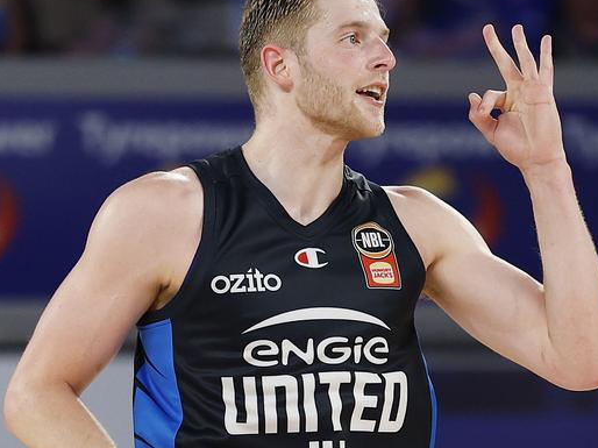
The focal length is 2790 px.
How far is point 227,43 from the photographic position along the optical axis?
15139 mm

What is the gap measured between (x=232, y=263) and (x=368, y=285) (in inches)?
14.4

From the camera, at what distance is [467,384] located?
13.4m

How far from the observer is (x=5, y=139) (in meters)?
13.6

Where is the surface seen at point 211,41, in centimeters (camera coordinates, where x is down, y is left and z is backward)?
(-100, 48, -1528)

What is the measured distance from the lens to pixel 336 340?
271 inches

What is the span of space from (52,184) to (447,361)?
2.11 metres

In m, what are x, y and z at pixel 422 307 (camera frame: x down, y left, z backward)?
(0.41, -0.61, -13.76)

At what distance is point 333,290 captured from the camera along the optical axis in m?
6.98

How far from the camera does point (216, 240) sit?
695cm

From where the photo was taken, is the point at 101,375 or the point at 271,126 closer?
the point at 271,126

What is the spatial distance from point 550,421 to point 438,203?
600cm

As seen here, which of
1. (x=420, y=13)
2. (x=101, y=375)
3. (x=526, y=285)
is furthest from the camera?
(x=420, y=13)

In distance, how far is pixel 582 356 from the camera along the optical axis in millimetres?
6887

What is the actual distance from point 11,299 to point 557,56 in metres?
3.87

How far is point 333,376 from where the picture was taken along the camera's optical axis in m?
6.82

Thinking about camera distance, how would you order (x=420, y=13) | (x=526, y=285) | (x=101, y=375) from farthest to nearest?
(x=420, y=13), (x=101, y=375), (x=526, y=285)

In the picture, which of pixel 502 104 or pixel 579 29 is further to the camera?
pixel 579 29

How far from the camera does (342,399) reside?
6817 millimetres

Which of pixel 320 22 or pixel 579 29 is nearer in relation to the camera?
pixel 320 22

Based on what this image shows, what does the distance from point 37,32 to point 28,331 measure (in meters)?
2.38

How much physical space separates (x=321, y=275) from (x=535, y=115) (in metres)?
0.67

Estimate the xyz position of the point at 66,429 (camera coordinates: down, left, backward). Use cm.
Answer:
(47, 53, -639)
